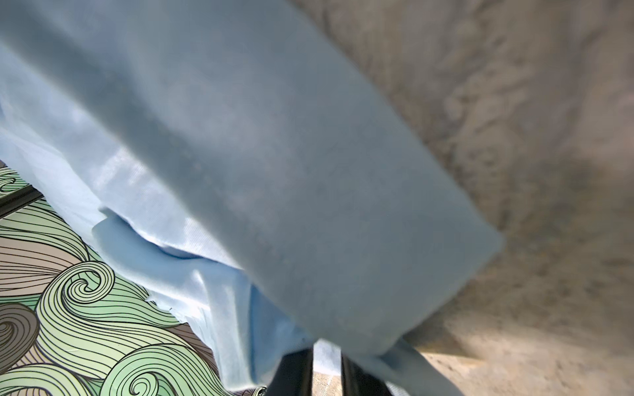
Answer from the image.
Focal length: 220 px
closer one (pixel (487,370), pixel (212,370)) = pixel (487,370)
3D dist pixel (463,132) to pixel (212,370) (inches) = 38.0
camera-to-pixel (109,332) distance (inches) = 24.4
